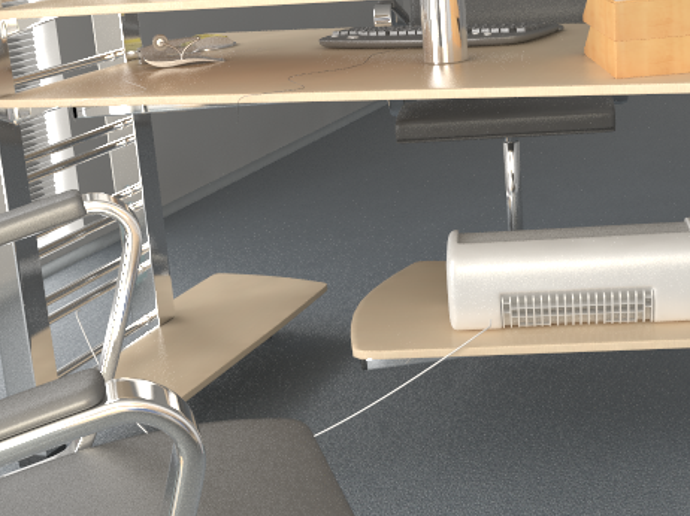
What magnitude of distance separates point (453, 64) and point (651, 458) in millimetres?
799

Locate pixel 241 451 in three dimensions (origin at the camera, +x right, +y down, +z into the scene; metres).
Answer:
(-0.10, 0.18, 1.23)

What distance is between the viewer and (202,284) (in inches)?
128

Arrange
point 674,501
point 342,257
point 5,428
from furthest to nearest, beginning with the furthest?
point 342,257, point 674,501, point 5,428

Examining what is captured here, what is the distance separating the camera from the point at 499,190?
15.0 feet

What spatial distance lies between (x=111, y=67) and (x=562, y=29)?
0.92 metres

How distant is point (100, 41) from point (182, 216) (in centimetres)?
180

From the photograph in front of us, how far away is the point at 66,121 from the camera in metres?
4.10

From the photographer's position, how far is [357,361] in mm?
3032

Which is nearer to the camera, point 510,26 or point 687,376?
point 510,26

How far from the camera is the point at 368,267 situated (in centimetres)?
377

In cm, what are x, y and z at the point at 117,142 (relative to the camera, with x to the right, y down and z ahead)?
(-49, -25, 283)

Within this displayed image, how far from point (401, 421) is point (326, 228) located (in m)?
1.64

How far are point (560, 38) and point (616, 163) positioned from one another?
7.70 ft

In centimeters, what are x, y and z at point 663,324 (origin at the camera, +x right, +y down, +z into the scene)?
(54, 11, 227)

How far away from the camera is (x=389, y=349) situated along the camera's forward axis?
7.43ft

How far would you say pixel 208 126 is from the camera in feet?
16.2

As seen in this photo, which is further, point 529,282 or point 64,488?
point 529,282

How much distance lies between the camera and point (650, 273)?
222 cm

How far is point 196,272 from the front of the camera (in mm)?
3881

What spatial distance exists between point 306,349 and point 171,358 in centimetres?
48

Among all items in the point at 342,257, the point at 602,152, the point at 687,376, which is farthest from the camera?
the point at 602,152

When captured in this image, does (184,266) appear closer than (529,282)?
No
